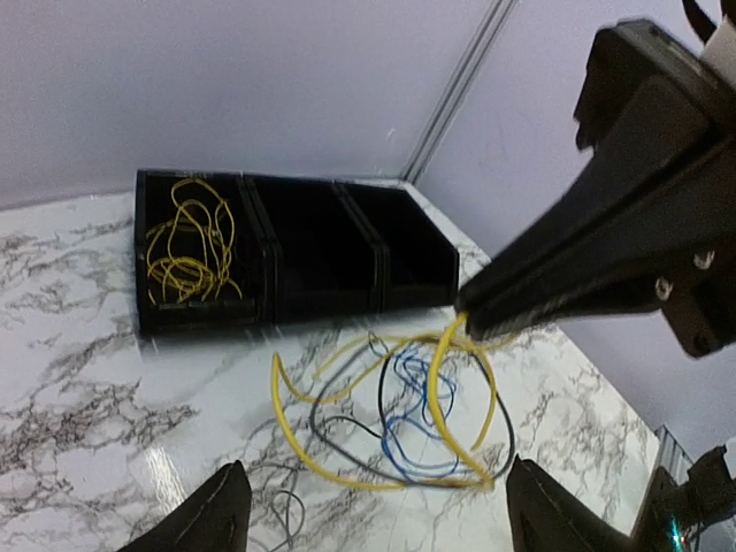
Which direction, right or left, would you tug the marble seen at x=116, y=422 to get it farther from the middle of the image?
left
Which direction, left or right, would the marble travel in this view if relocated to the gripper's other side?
right
